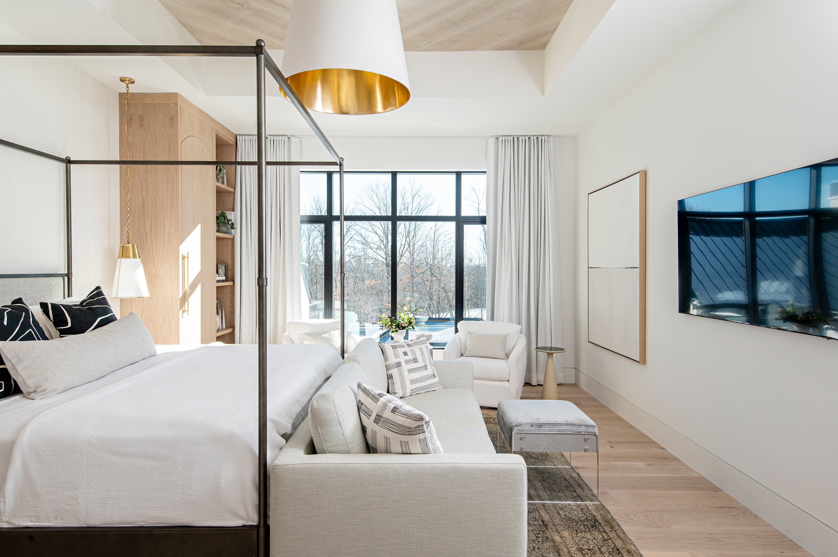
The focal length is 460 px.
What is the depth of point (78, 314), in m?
2.410
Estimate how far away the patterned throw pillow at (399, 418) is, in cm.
163.7
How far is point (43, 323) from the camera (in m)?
2.332
